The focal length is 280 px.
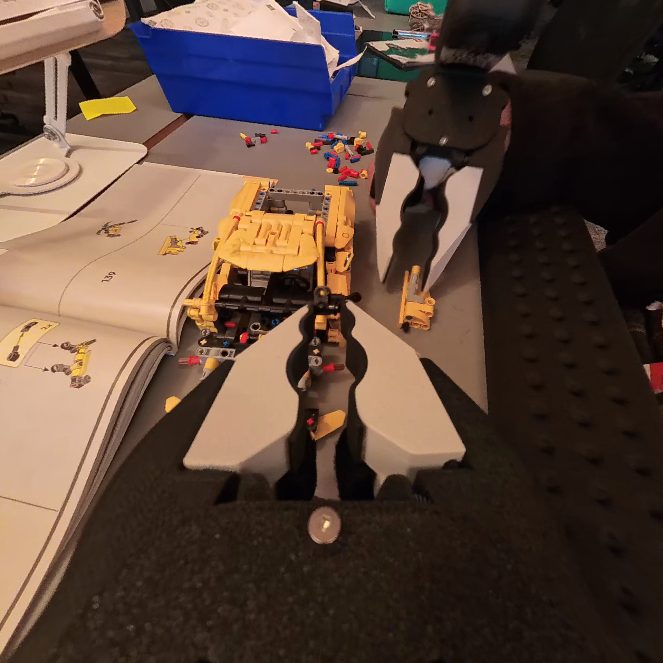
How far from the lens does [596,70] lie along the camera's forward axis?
0.80 meters

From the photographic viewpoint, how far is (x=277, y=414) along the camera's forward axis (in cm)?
7.5

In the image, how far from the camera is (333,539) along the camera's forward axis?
0.05m

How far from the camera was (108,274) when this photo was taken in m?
0.23

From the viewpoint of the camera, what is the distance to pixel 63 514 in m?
0.15

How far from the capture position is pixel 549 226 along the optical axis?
285 millimetres

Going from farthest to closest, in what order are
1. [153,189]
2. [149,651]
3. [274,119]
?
[274,119] > [153,189] > [149,651]

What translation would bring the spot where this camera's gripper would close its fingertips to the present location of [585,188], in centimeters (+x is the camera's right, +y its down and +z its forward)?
(26.5, -13.5, 13.8)

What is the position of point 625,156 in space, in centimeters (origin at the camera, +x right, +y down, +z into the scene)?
(28.1, -16.8, 26.6)

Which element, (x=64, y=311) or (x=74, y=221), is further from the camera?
(x=74, y=221)

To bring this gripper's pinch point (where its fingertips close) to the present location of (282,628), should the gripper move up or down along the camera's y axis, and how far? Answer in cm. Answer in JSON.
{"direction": "down", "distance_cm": 5.6}

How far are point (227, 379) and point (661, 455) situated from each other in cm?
24.4

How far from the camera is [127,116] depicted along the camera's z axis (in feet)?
1.51

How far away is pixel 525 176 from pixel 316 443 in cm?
32.7

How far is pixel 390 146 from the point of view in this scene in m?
0.22

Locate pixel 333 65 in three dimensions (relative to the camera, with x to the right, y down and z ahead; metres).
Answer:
(0.003, -0.462, 0.484)

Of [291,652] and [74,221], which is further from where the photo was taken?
[74,221]

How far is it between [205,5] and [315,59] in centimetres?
23.7

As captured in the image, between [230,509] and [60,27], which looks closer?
[230,509]

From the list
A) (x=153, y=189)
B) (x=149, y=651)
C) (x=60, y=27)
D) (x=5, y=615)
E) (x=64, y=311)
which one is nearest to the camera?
(x=149, y=651)

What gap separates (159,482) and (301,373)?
0.05 meters

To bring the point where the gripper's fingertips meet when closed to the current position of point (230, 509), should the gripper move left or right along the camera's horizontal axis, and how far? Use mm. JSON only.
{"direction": "left", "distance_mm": 19}

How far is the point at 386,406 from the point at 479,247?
0.924 ft

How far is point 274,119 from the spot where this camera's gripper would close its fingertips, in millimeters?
451

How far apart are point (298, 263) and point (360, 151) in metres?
0.32

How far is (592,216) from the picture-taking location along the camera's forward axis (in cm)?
31.4

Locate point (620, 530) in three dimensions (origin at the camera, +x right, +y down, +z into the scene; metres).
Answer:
(0.150, 0.103, 0.145)
